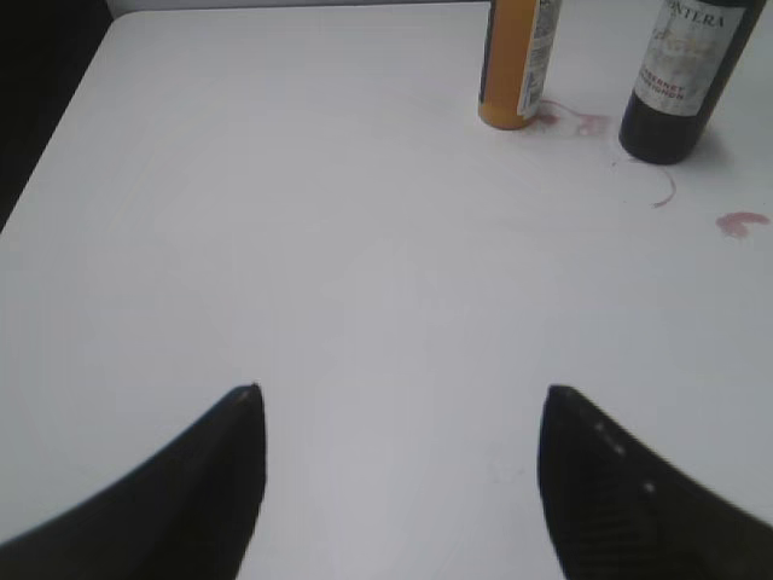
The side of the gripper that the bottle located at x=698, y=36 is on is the right.
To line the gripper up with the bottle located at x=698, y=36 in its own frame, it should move 0.194 meters right and 0.080 meters up.
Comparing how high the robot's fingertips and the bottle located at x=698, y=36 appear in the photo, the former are lower.
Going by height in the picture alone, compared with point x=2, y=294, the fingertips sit lower.
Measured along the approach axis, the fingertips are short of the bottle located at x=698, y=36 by 0.312 meters.
